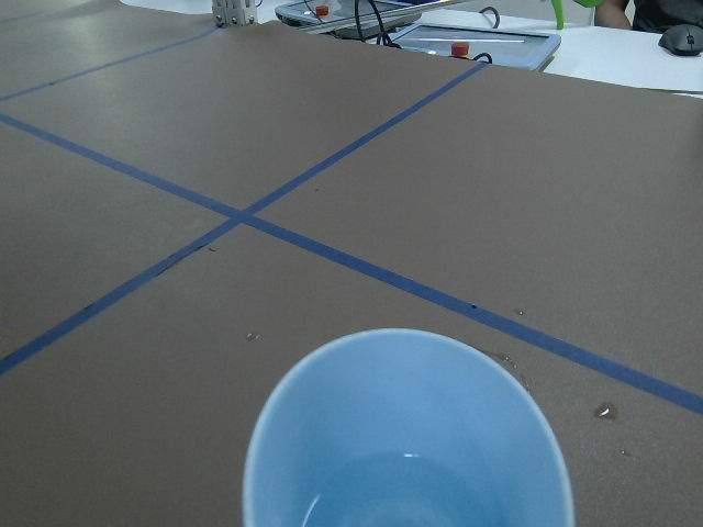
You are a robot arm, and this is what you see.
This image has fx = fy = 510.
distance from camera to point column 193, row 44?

698 mm

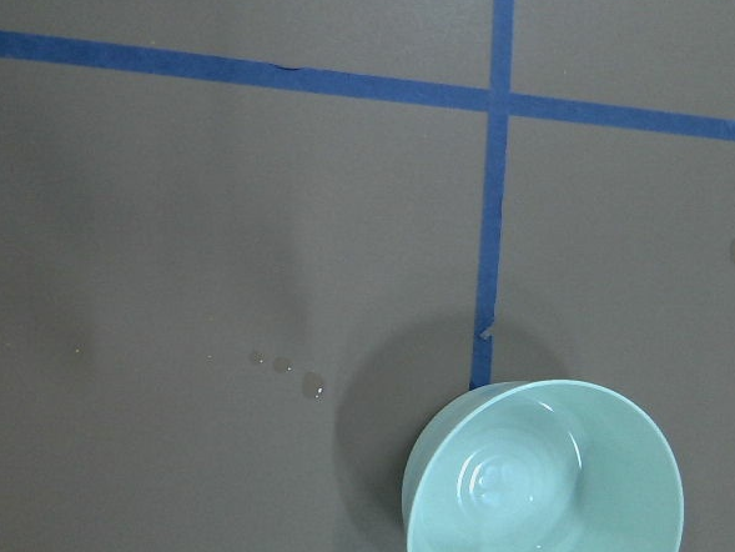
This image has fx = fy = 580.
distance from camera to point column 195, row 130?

234 mm

